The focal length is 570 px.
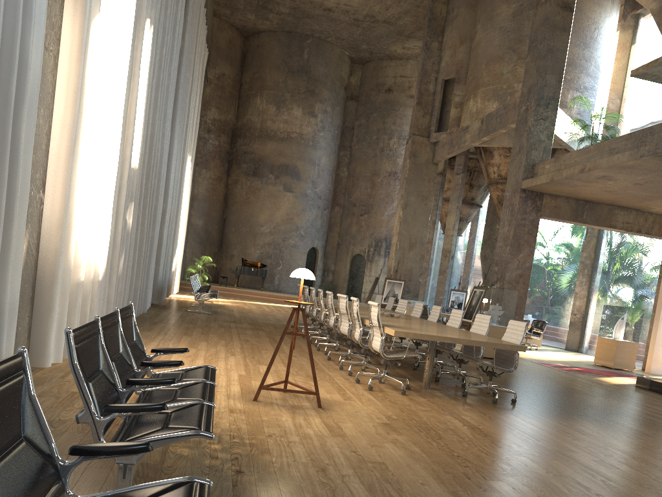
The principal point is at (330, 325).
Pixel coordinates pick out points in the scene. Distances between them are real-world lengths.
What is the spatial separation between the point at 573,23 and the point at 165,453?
17.0 metres

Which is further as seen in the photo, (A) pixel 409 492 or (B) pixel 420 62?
(B) pixel 420 62

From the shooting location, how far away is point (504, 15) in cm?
1627

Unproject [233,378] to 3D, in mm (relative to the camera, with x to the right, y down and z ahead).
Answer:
(-1074, 579, 6230)

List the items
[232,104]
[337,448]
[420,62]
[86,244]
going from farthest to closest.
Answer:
[232,104], [420,62], [86,244], [337,448]

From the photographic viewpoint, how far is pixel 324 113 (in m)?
25.4

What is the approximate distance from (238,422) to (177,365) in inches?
36.2

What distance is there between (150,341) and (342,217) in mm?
20526

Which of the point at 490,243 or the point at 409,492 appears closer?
the point at 409,492

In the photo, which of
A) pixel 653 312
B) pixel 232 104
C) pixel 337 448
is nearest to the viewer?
pixel 337 448

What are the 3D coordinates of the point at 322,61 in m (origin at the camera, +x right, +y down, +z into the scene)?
(-0.38, -11.59, 25.00)

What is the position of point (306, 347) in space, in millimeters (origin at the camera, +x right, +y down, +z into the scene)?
(-429, 386, 9788)

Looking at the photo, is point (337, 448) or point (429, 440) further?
point (429, 440)

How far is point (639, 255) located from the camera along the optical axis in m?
39.2

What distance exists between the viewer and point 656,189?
442 inches

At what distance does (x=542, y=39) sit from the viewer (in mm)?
12755

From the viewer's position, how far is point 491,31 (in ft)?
54.5

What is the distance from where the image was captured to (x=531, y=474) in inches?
165

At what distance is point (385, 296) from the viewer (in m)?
18.2

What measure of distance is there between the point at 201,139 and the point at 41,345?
840 inches

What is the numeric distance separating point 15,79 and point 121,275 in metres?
4.96

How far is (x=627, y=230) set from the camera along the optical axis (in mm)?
13533

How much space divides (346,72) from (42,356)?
24589 mm
